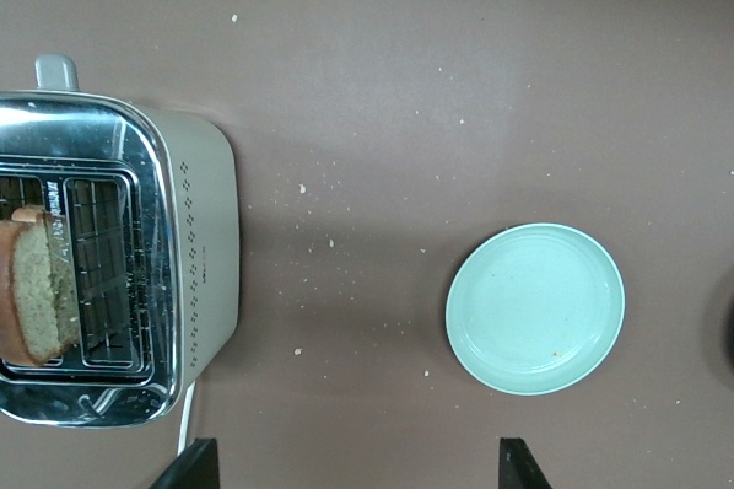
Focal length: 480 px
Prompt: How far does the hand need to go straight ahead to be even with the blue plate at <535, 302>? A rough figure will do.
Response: 375 mm

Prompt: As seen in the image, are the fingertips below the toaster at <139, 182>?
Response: yes

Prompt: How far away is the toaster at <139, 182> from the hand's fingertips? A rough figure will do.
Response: 256 mm

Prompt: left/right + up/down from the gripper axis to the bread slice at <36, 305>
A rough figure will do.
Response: left 228 mm and up 24 mm

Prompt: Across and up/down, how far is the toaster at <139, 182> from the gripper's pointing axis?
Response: left 162 mm and up 106 mm

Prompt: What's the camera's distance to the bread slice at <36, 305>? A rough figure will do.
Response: 316 mm

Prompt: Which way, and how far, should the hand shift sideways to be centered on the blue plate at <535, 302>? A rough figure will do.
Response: right 174 mm

